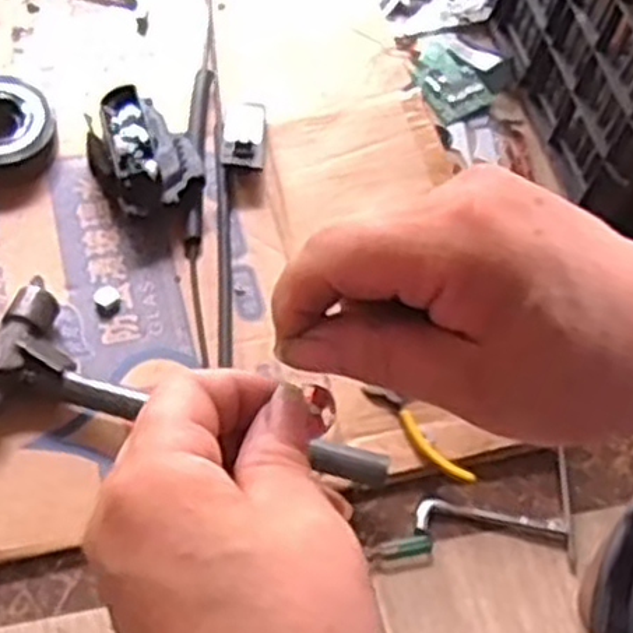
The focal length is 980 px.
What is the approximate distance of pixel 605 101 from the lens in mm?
897

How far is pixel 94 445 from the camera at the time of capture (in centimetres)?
78.4

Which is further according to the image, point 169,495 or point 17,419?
point 17,419

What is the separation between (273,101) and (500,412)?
741 millimetres

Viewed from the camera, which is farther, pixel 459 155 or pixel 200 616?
pixel 459 155

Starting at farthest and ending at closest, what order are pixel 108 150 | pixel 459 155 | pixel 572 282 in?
pixel 459 155 → pixel 108 150 → pixel 572 282

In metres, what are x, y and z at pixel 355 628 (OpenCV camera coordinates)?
(0.010, 0.078, 0.249)

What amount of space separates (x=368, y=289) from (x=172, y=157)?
0.62 metres

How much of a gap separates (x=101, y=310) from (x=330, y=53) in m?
0.37

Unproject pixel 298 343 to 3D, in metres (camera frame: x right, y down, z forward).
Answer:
(-0.006, 0.008, 0.296)

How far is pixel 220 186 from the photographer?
0.91 meters

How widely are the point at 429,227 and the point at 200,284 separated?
604 millimetres

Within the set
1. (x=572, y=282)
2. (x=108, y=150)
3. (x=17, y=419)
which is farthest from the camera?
(x=108, y=150)

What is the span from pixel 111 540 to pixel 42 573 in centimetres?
51.5

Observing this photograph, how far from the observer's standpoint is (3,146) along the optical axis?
879 mm

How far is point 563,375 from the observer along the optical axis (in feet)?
0.90

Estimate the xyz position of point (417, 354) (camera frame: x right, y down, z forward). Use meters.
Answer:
(0.029, 0.011, 0.286)

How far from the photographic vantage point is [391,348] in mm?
289

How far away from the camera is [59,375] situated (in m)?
0.76

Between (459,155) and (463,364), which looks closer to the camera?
(463,364)

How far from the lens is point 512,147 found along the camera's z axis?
100.3 centimetres

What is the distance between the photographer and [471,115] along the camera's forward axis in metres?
1.02

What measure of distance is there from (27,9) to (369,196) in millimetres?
423
